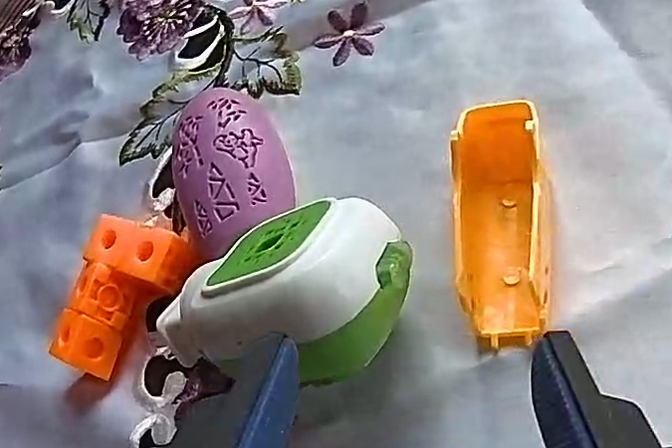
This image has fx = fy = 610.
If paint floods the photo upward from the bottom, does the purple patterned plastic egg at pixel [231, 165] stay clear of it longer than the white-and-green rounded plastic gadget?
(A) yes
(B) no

A

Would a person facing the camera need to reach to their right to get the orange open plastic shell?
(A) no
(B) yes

A

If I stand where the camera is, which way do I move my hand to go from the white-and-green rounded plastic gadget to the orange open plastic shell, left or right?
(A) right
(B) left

A

